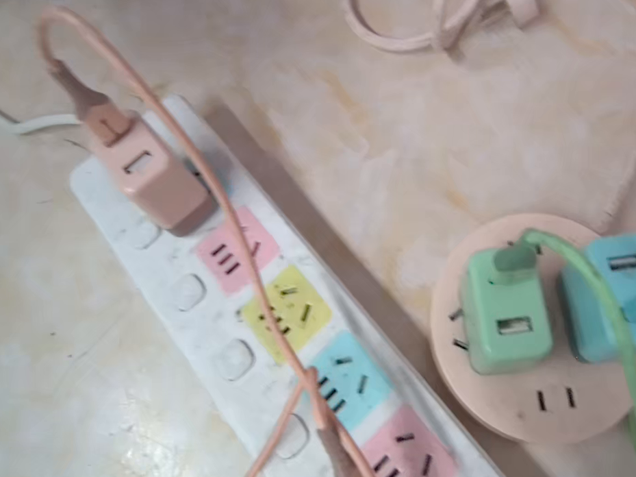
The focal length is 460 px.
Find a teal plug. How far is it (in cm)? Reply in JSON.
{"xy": [506, 314], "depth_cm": 16.9}
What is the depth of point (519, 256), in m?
0.149
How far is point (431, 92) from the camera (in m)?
0.291
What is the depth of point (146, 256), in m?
0.237
